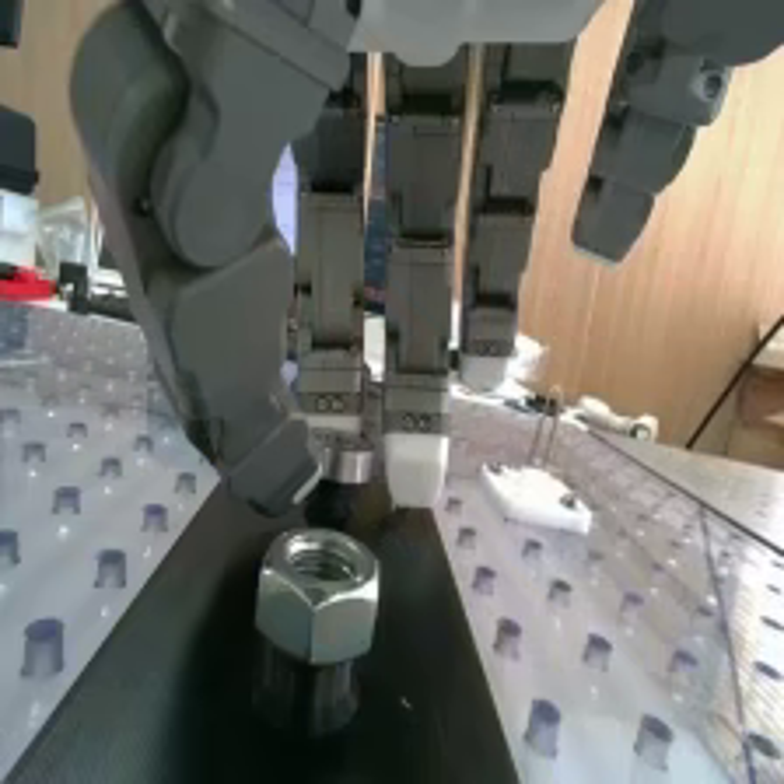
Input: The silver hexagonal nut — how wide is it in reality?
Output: 18 millimeters
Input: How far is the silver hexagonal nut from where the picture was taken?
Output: 68 millimeters
